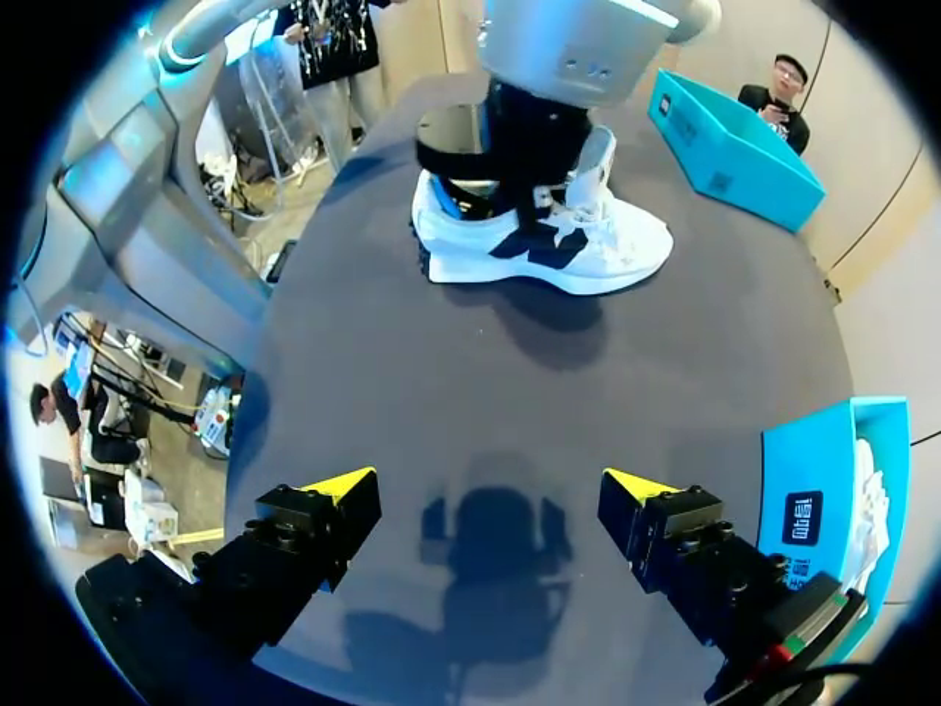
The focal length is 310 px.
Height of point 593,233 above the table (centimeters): 6.8
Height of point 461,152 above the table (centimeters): 16.9
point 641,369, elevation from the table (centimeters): 0.0
